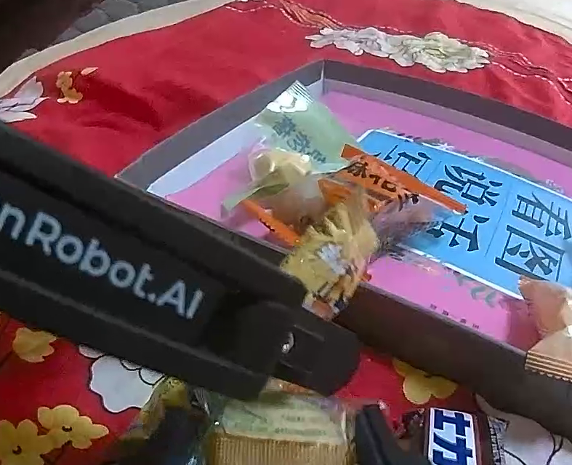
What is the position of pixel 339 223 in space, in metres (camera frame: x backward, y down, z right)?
(-0.137, -0.003, 0.016)

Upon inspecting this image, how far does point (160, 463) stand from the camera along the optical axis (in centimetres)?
8.2

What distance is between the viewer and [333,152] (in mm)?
259

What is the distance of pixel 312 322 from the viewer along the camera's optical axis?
108 mm

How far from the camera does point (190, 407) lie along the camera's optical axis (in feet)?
0.38

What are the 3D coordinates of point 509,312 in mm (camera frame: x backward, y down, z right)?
(-184, 33, 102)

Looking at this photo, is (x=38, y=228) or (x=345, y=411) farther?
(x=345, y=411)

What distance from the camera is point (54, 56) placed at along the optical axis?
53.1 cm

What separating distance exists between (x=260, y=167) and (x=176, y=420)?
150 mm

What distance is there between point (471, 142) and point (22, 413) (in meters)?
0.32

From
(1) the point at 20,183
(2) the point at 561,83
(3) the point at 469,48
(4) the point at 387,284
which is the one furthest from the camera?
(3) the point at 469,48

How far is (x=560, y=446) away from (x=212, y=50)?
18.74 inches

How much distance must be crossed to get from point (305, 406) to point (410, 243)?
13.0 cm

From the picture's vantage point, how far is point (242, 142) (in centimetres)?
30.2

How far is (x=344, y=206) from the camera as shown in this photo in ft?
0.46

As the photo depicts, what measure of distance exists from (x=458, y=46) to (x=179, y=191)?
396 millimetres

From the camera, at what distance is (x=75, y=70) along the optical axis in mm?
394

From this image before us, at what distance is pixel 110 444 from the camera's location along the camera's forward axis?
0.474 ft

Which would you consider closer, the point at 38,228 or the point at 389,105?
the point at 38,228

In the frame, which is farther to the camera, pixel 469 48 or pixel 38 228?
pixel 469 48

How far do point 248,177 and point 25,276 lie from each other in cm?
22.8

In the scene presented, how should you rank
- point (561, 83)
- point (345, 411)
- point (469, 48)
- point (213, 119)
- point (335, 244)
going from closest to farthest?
point (345, 411) → point (335, 244) → point (213, 119) → point (561, 83) → point (469, 48)

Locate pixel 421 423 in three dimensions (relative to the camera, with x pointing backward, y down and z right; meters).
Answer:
(-0.136, 0.063, 0.047)
